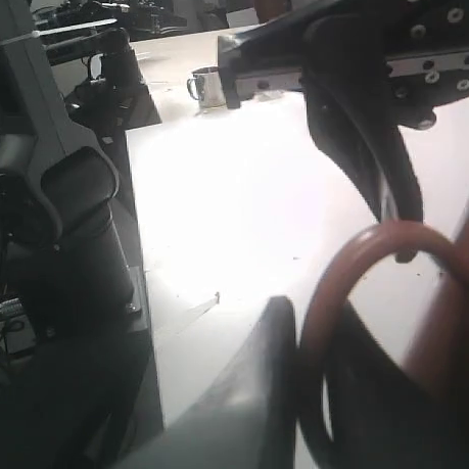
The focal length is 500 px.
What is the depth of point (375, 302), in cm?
49.5
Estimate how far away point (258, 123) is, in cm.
109.1
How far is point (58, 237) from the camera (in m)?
0.42
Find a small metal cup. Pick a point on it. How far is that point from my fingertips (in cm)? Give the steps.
Where the fingertips would meet: at (306, 345), depth ≈ 12.0 cm
Small metal cup: at (204, 85), depth ≈ 123.7 cm
Ahead = object depth − fingertip depth = 123.7 − 12.0 = 111.7 cm
Right of the fingertips ≈ -23.5 cm
Down from the fingertips ≈ -32.4 cm
Distance = √(ahead² + right² + down²) = √(111.7² + (-23.5)² + (-32.4)²) = 118.7 cm
